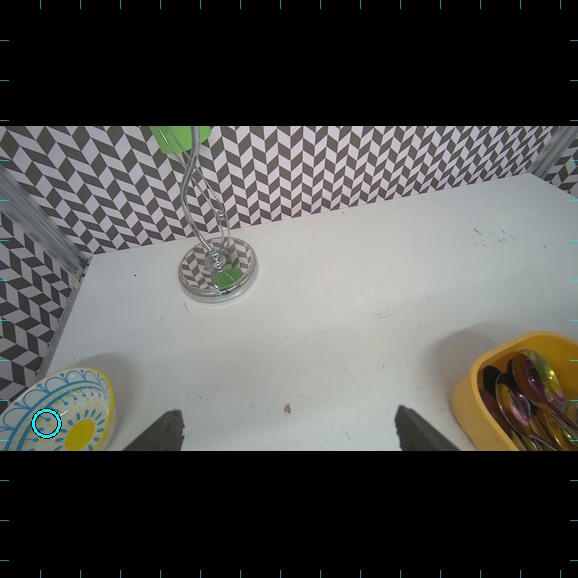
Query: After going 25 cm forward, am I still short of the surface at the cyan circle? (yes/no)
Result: No.
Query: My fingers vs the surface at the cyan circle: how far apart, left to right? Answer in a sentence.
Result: Lining my fingers up with the surface at the cyan circle takes a sideways move of 28.0 cm to the left.
